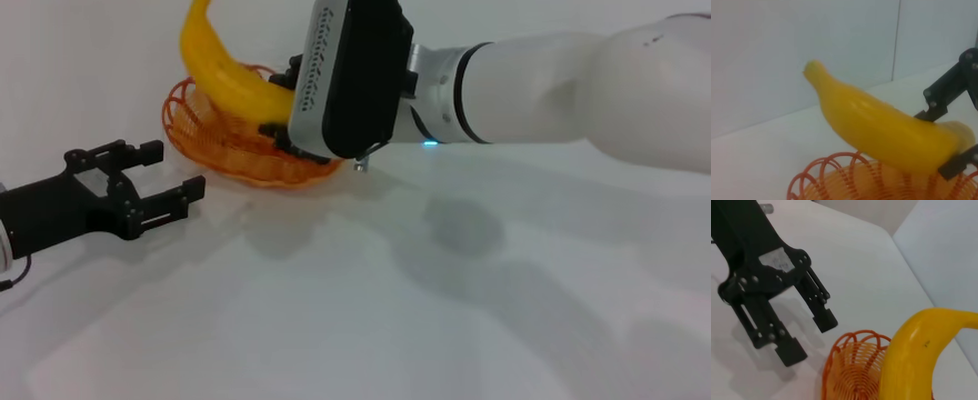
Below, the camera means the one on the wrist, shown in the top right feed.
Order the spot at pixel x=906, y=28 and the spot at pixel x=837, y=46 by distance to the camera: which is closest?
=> That's the spot at pixel x=837, y=46.
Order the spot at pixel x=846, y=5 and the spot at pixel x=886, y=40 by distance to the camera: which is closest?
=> That's the spot at pixel x=846, y=5.
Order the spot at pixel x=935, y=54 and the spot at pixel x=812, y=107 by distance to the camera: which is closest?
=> That's the spot at pixel x=812, y=107.
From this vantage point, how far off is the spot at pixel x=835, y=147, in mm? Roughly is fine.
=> Its depth is about 424 millimeters.
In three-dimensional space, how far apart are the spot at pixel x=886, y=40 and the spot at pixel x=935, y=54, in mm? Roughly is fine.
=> Somewhere around 201 millimeters.
